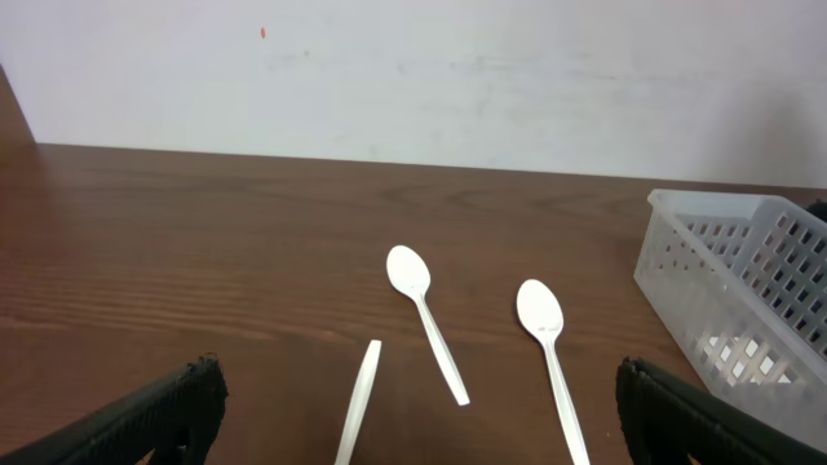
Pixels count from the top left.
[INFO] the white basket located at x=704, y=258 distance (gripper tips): 11 inches.
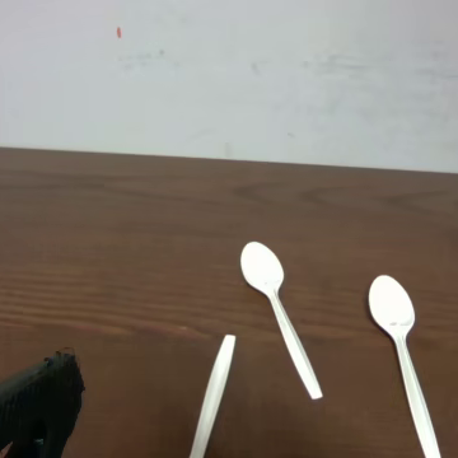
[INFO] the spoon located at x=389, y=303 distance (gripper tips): 11 inches.
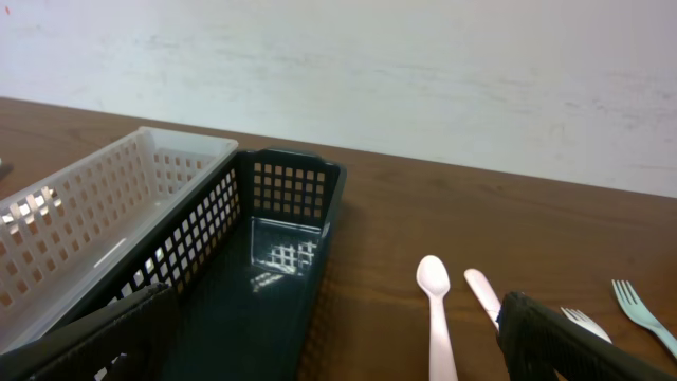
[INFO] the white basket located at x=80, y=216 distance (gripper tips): 13 inches.
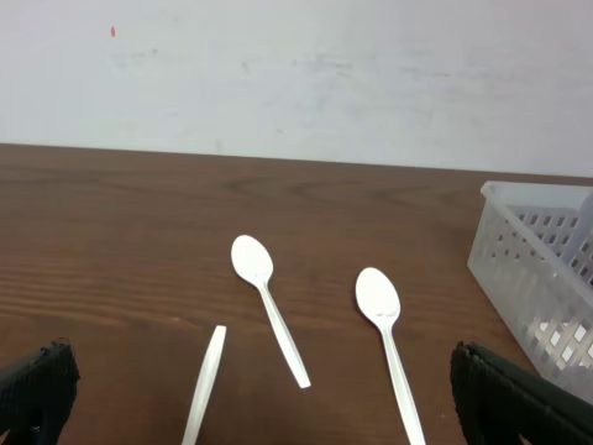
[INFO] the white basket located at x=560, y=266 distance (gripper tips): 11 inches.
